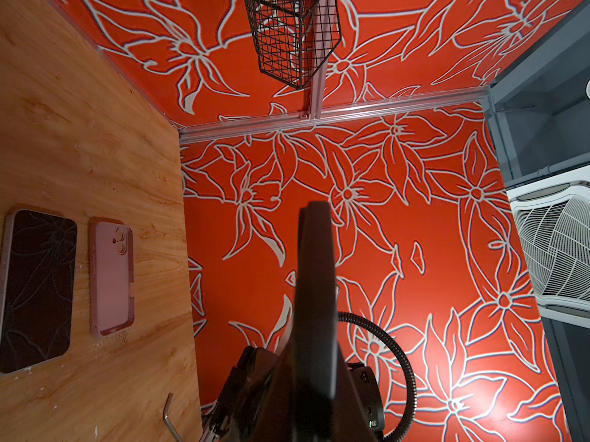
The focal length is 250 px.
<question>Pixel (x=527, y=225) — depth? No need to be exact.</question>
<answer>181 cm.</answer>
<question>Pixel (x=358, y=406) — depth? No need to be exact.</question>
<answer>7 cm.</answer>
<question>Pixel (x=256, y=99) — depth? No need to be exact.</question>
<answer>66 cm.</answer>
